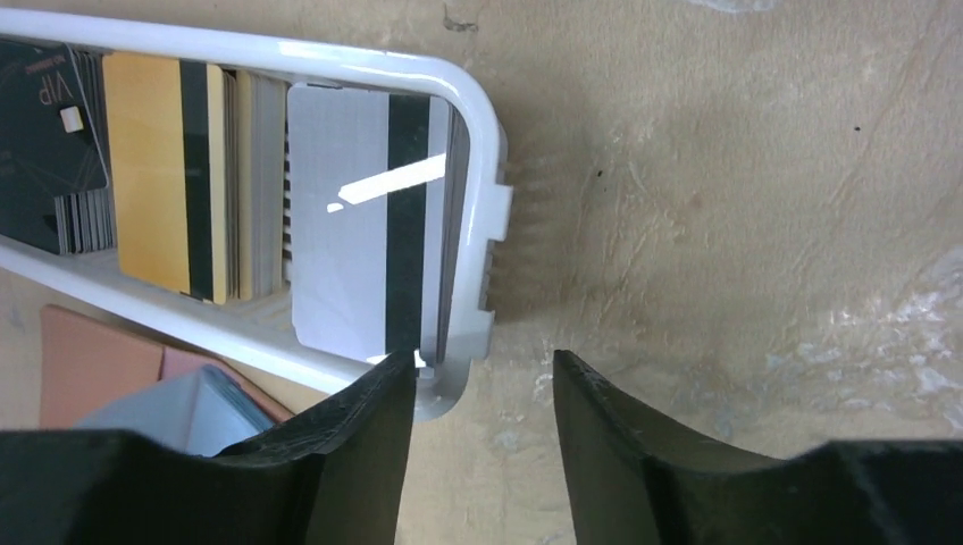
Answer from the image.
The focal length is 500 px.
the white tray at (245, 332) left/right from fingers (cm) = left by 9
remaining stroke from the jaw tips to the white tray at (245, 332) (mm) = 27
